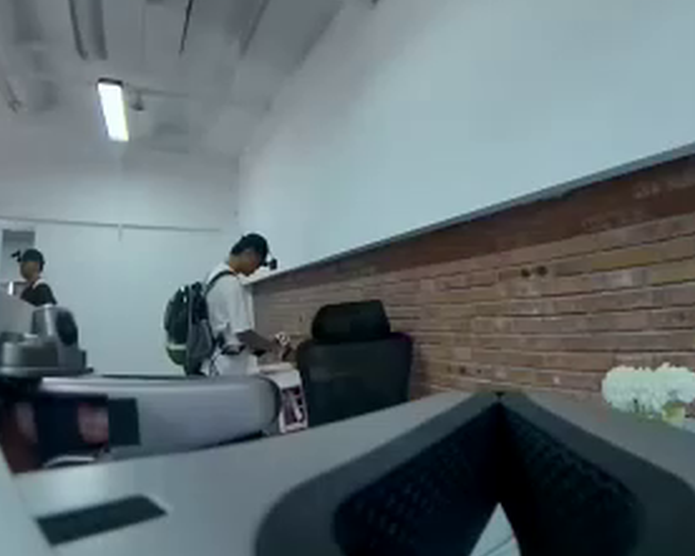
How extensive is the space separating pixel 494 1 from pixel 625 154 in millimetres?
778

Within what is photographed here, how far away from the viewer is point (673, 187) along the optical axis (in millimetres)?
665

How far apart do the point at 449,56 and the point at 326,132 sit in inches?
48.96

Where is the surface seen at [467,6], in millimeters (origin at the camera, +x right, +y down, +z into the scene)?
(371, -1012, 1153)

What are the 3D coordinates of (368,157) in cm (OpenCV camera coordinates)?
(8.4, -58.8, 185.1)

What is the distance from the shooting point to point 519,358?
1196mm

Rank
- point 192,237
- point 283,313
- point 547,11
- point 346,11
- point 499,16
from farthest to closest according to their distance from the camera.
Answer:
point 192,237 → point 283,313 → point 346,11 → point 499,16 → point 547,11

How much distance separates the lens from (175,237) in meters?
5.088

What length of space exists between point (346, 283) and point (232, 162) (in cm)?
368.7

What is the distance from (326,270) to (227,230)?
2.971 metres

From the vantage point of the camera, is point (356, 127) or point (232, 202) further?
point (232, 202)

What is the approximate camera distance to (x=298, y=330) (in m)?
3.411

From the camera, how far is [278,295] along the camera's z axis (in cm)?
399.7

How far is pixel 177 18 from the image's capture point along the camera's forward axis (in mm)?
2597

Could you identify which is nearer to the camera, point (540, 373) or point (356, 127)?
point (540, 373)

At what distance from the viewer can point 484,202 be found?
112.4 centimetres

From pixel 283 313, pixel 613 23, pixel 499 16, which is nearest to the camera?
pixel 613 23

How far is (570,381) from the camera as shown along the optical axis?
1.011 m

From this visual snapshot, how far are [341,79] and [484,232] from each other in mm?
1487

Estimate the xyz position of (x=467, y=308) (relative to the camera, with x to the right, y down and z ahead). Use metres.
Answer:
(0.448, 0.126, 1.434)

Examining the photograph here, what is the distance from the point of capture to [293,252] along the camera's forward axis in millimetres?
3000

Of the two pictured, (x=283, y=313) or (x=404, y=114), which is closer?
(x=404, y=114)

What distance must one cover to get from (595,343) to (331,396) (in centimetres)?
115.2
